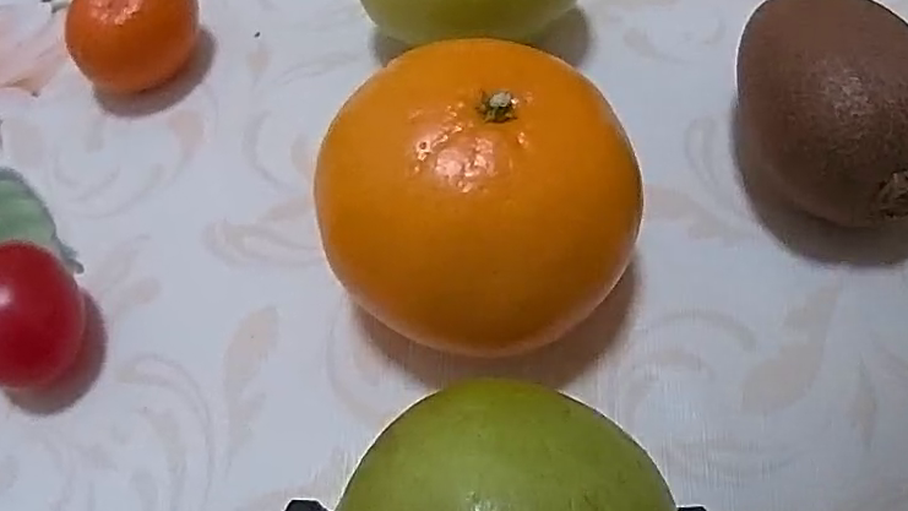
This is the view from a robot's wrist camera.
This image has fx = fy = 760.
Prompt: If a cursor that belongs on the brown kiwi at 855,118 sat on the large orange at 474,178 instead, which way would it be off, left or right?
Response: left

Prompt: If the brown kiwi at 855,118 and the large orange at 474,178 were swept rightward together in the camera's view, which of the brown kiwi at 855,118 or the large orange at 474,178 would be at the back, liable to be bumped from behind?
Response: the large orange

